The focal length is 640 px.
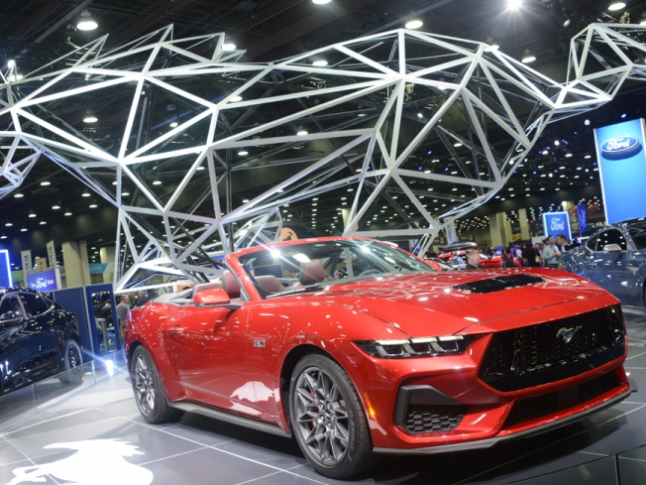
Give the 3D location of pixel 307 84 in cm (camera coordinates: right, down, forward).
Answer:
(-31, -315, 1286)

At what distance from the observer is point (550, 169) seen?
33.2 meters

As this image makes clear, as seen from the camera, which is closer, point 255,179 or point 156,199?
point 156,199

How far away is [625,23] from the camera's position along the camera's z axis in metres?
13.8

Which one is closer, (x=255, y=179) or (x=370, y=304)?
(x=370, y=304)

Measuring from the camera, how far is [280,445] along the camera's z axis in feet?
14.1

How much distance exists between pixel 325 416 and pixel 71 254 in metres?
32.6

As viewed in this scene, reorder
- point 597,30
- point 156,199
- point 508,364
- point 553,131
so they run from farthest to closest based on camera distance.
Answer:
1. point 553,131
2. point 597,30
3. point 156,199
4. point 508,364

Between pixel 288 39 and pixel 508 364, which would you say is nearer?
pixel 508 364

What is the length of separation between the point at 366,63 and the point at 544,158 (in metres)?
20.7

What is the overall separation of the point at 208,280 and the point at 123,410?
454 cm

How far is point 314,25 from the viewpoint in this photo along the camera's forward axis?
42.5 feet

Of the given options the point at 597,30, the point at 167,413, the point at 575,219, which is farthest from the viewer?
the point at 575,219

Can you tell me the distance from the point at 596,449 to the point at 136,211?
27.0ft

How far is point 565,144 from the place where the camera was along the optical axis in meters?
24.4

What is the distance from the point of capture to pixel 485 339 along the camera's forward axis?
3013 mm

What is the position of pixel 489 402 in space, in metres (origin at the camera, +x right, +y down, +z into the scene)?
(0.79, 0.75, 3.01)

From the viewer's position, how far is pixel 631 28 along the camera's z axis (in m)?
12.8

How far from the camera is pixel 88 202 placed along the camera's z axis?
97.2 feet

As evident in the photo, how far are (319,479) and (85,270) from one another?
1259 inches

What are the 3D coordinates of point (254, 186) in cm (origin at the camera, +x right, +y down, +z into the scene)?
(-249, -201, 2330)

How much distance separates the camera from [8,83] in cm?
1038

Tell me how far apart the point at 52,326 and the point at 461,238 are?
1616 inches
